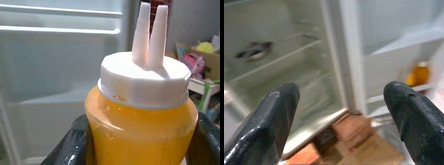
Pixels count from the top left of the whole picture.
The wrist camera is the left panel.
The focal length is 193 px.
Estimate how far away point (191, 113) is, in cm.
7.6
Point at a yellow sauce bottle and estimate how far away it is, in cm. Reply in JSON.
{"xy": [141, 136], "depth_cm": 6.4}
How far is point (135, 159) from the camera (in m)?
0.070
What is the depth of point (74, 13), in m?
0.495
